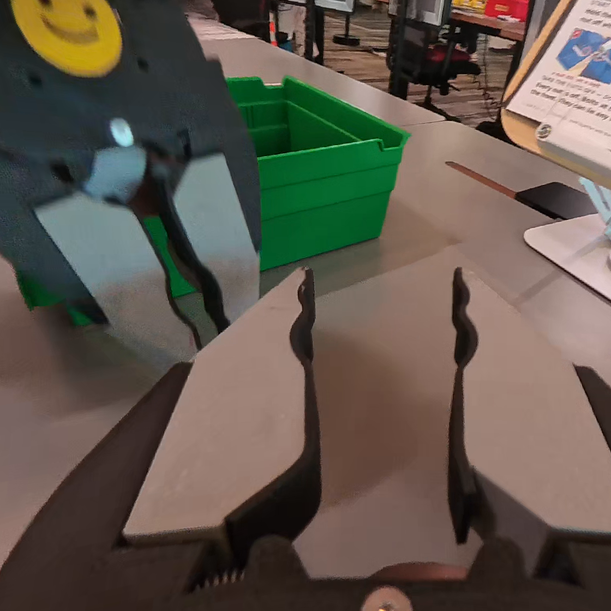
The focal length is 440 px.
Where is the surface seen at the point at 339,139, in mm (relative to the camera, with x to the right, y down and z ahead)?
(42, -168, 450)

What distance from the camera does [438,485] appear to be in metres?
0.23

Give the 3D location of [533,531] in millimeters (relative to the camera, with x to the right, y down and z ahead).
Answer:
(33, 33, 57)

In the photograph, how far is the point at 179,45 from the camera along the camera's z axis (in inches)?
6.24

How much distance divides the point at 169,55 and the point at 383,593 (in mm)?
166

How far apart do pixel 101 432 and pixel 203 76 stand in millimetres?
192

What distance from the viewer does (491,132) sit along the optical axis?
2680 mm

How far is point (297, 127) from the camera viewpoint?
1.683 feet

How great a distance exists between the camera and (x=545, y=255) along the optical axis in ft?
1.33

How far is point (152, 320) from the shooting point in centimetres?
17.3

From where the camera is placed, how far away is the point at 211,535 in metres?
0.07

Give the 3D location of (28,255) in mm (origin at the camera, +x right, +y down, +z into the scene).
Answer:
(-79, -15, 151)

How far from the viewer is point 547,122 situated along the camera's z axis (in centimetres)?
32.9

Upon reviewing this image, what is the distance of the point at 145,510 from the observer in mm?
69
